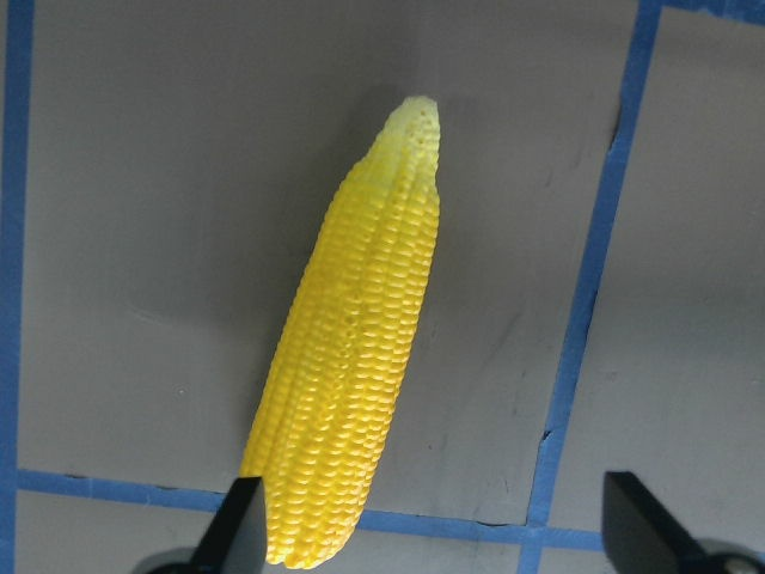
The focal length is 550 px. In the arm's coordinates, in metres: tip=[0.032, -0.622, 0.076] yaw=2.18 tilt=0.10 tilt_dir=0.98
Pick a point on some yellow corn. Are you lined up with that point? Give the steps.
Yellow corn: pixel (325, 411)
Spot straight below the gripper: (407, 384)
Gap right in the image ≈ -0.033 m
Gap up in the image ≈ 0.007 m (measured parallel to the ground, though from here the point appears below the landing spot)
Image right, in the arm's axes = (cos(yaw), sin(yaw)) = (cos(2.18), sin(2.18)) = (-0.572, 0.820)
Image up, in the arm's axes = (-sin(yaw), cos(yaw)) = (-0.820, -0.572)
Move = gap right × image right + gap up × image up = -0.033 × (-0.572, 0.820) + 0.007 × (-0.820, -0.572) = (0.013, -0.031) m
New position = tip + move = (0.032, -0.622) + (0.013, -0.031) = (0.045, -0.653) m
Length of the move = √(0.013² + (-0.031)²) = 0.034 m
Lined up (within 0.02 m)? 0.034 ≥ 0.02, so no
